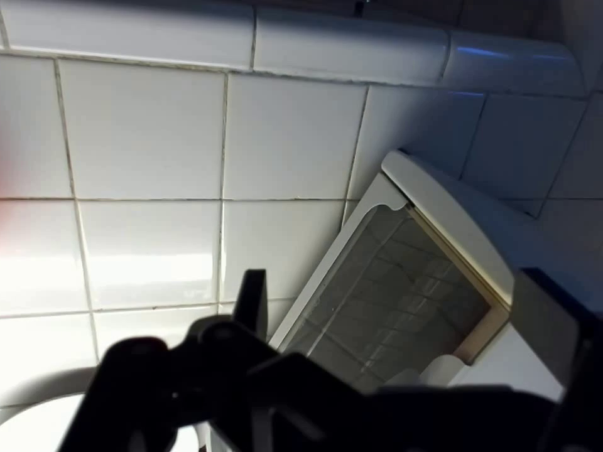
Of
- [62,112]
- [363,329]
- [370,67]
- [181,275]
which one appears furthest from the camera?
[363,329]

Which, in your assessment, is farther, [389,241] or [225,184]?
[389,241]

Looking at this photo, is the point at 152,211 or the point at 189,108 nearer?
the point at 189,108

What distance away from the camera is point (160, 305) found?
1.411ft

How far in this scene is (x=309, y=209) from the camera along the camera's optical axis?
415 millimetres

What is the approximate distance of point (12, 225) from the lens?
0.357 m

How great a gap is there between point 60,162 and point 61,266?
0.095 m

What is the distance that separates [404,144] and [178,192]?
199mm

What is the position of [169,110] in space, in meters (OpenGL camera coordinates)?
(-0.097, 0.085, -0.340)

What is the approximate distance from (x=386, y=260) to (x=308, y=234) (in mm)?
77

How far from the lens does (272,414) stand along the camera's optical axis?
9.2cm

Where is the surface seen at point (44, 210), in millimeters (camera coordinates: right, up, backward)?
(-198, 12, -357)

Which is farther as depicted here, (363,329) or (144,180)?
(363,329)

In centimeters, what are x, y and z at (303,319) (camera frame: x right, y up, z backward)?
(0.2, -9.0, -44.1)

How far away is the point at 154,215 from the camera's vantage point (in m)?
0.381

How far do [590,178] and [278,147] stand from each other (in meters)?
0.345

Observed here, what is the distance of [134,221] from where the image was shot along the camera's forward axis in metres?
0.379

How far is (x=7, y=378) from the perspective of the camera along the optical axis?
0.434 m

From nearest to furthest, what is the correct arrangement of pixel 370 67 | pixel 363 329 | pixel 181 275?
pixel 370 67 < pixel 181 275 < pixel 363 329

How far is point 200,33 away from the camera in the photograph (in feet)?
1.042

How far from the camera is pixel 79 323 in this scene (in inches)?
16.54

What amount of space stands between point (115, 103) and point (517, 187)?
382 mm

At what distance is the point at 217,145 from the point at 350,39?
5.10 inches
